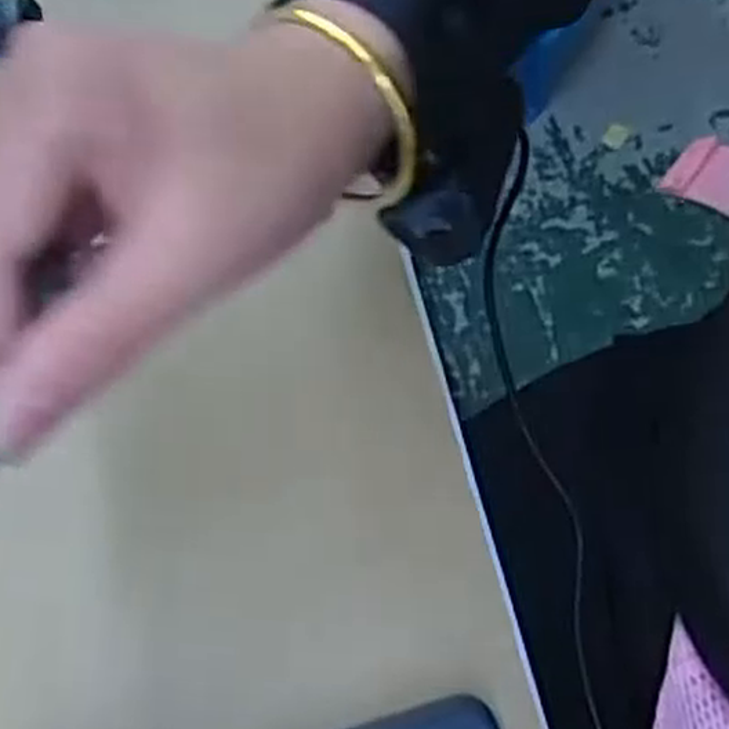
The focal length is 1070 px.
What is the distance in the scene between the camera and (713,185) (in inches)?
18.36

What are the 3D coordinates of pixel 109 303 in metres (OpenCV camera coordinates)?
(-0.057, -0.014, 0.236)

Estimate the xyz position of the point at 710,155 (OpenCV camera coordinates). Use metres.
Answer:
(0.145, -0.089, 0.476)

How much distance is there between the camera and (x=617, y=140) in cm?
129.1

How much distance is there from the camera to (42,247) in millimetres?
230

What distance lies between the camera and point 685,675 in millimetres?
421

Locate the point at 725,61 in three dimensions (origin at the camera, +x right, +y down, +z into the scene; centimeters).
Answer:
(42.3, -36.2, 133.0)

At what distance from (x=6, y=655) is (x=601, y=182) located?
104.2 centimetres

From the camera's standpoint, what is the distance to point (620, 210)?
1.257 meters

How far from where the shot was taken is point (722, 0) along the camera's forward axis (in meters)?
1.345

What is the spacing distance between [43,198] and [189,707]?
0.210 m

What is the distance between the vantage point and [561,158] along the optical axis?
127.5 centimetres

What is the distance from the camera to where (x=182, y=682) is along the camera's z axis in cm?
37.2

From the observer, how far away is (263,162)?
0.838 feet
